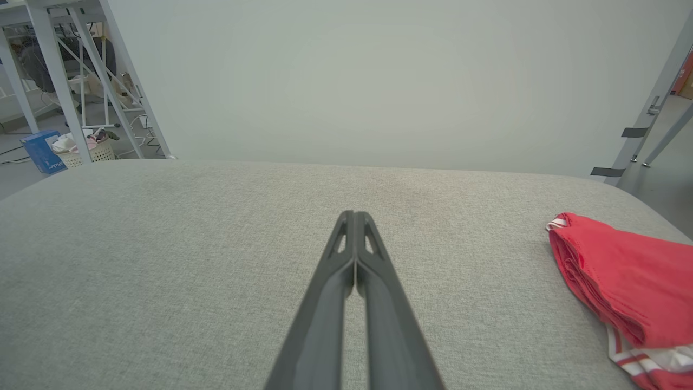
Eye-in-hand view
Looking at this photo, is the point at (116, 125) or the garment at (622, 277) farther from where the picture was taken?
The point at (116, 125)
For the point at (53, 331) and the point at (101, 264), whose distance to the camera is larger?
The point at (101, 264)
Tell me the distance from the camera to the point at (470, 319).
21.3 cm
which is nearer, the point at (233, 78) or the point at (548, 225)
The point at (548, 225)
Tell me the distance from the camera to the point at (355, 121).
63.0 cm
